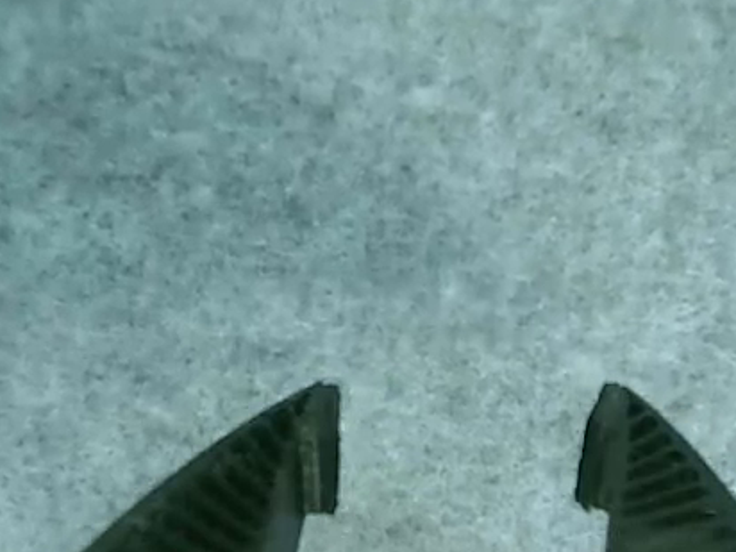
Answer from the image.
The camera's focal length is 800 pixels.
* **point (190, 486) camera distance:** 10.3 cm
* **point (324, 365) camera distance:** 14.8 cm
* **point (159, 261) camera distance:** 14.5 cm
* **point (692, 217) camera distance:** 14.1 cm
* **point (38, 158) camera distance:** 14.1 cm
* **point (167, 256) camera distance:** 14.4 cm
